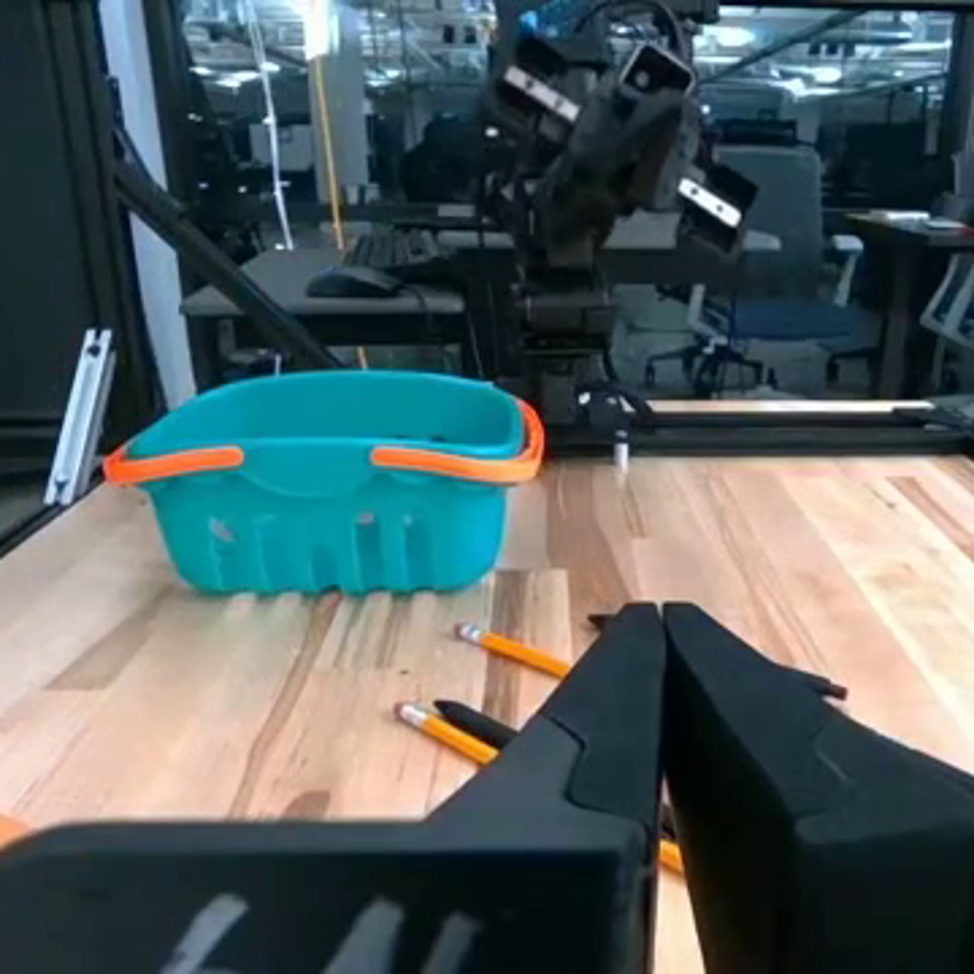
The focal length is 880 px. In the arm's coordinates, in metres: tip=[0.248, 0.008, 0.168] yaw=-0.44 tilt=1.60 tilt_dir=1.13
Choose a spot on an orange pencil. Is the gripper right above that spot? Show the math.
Orange pencil: at (409, 712)
Spot straight below the gripper: below the picture
Offset right in the picture: about -0.086 m
Offset up in the picture: about 0.253 m
Picture right, in the arm's axes = (cos(yaw), sin(yaw)) = (cos(-0.44), sin(-0.44)) = (0.905, -0.426)
Picture up, in the arm's axes = (-sin(yaw), cos(yaw)) = (0.426, 0.905)
Move = offset right * picture right + offset up * picture up = -0.086 * (0.905, -0.426) + 0.253 * (0.426, 0.905) = (0.030, 0.266) m
Goal = tip + move = (0.248, 0.008) + (0.030, 0.266) = (0.278, 0.274) m
Length of the move = sqrt(0.030^2 + 0.266^2) = 0.268 m
Lined up (within 0.02 m)? 0.268 >= 0.02, so no
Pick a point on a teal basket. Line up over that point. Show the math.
Teal basket: at (326, 477)
Spot straight below the gripper: below the picture
Offset right in the picture: about -0.143 m
Offset up in the picture: about 0.339 m
Picture right, in the arm's axes = (cos(yaw), sin(yaw)) = (cos(-0.44), sin(-0.44)) = (0.905, -0.426)
Picture up, in the arm's axes = (-sin(yaw), cos(yaw)) = (0.426, 0.905)
Move = offset right * picture right + offset up * picture up = -0.143 * (0.905, -0.426) + 0.339 * (0.426, 0.905) = (0.015, 0.368) m
Goal = tip + move = (0.248, 0.008) + (0.015, 0.368) = (0.263, 0.376) m
Length of the move = sqrt(0.015^2 + 0.368^2) = 0.368 m
Already lined up (within 0.02 m)? 0.368 >= 0.02, so no
